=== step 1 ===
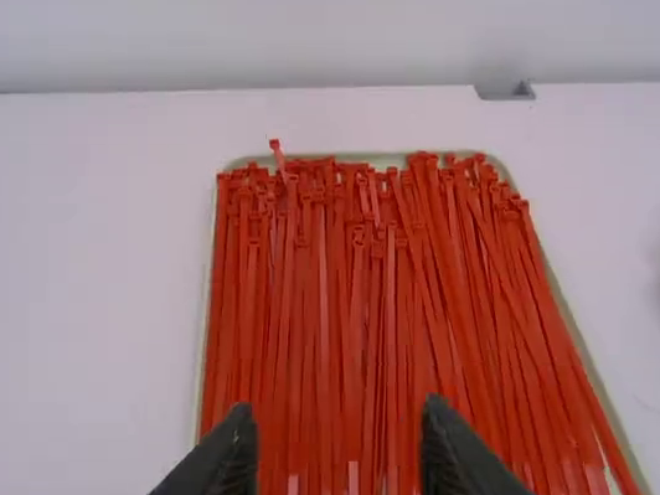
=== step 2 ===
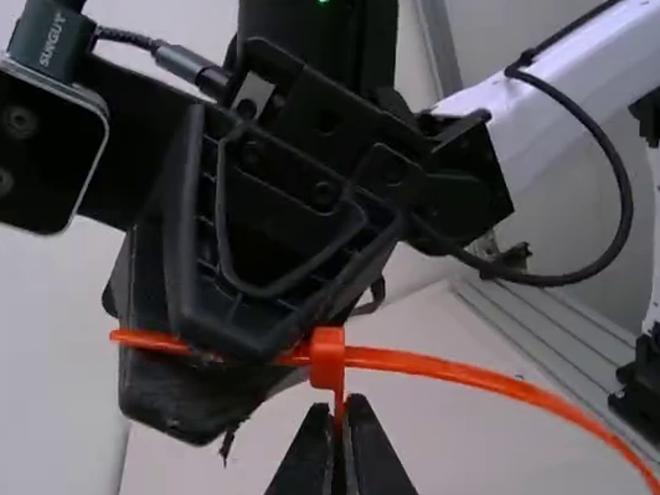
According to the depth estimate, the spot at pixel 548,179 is 96.2 cm from the camera.
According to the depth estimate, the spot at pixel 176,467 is 78.9 cm from the camera.
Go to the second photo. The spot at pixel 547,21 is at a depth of 86.2 cm.
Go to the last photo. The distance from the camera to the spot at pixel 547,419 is 62.6 cm.
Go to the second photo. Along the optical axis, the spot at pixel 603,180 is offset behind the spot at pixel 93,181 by 84.7 cm.
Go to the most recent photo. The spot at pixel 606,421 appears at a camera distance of 57.7 cm.
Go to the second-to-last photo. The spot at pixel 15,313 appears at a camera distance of 34.7 cm.
